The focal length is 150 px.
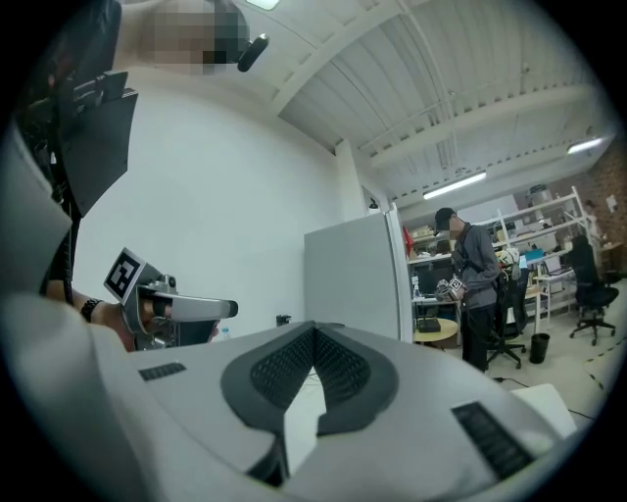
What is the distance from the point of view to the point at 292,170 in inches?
46.01

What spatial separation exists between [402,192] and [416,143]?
1533mm

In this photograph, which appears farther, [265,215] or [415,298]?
[415,298]

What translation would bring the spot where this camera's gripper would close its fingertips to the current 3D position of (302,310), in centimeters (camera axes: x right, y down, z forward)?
(-6.4, 36.1, 82.5)

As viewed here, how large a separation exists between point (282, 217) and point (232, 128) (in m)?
0.79

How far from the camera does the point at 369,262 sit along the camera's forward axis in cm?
66.2

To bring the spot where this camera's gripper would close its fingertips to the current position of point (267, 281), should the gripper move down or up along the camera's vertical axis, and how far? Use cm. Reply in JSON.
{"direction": "down", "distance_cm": 14.5}

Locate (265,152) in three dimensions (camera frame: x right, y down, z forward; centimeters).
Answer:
(-36.6, -74.2, 101.4)

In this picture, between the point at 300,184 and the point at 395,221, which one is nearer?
the point at 395,221

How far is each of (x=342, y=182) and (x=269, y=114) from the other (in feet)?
3.48

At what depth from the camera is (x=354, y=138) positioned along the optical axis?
5.522 feet

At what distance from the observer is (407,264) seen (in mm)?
567

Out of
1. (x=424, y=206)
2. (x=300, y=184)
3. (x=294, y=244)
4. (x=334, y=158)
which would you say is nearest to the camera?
(x=294, y=244)

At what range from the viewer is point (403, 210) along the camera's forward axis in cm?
320.5

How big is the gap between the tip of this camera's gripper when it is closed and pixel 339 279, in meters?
0.66

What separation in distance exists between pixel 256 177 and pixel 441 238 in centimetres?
339.2

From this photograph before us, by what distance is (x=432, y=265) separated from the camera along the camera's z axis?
104.74 inches

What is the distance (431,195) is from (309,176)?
225.0cm

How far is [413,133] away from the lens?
1.48 meters

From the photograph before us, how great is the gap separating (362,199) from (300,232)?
0.80 metres

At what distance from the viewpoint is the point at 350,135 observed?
1637 mm

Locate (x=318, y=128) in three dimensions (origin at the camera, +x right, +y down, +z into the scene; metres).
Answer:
(0.073, -1.465, 1.545)

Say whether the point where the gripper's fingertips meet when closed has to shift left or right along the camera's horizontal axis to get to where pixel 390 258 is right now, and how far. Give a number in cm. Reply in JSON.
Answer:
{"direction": "right", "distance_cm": 34.7}

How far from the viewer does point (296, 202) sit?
111.2 centimetres

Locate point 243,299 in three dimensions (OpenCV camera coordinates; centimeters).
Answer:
(-36.0, 27.0, 70.5)

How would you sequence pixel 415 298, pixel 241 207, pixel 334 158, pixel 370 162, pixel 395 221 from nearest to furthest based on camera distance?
pixel 395 221
pixel 241 207
pixel 334 158
pixel 370 162
pixel 415 298

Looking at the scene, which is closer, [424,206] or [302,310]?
[302,310]
